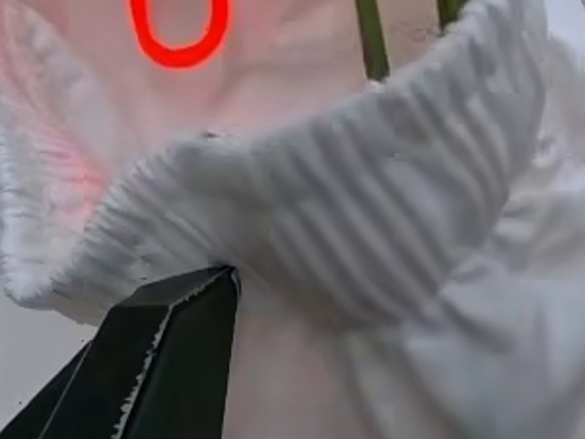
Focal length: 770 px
Is it the case that pixel (121, 395) lies farther from the camera than pixel (189, 261)?
A) No B) Yes
A
Can you measure pixel (121, 395) to pixel (214, 270)?
A) 46mm B) 24mm
B
Depth of pixel (261, 270) from the viewer?
A) 33mm B) 89mm C) 54mm D) 20mm
B
Under 40mm from the camera, pixel (12, 261)?
A) No B) Yes
A
What's the z-distance of pixel (558, 385) from the camera?
A) 36mm B) 90mm C) 23mm D) 57mm
B
Work out how far pixel (214, 270) is from the camera's viewpoint.
A) 571mm B) 166mm C) 89mm D) 307mm
C
